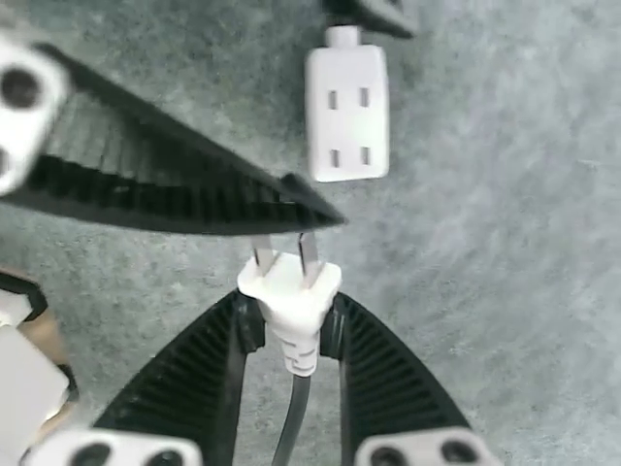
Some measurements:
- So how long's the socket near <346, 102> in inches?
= 2
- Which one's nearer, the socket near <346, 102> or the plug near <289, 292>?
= plug
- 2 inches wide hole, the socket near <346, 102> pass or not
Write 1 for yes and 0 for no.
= 1
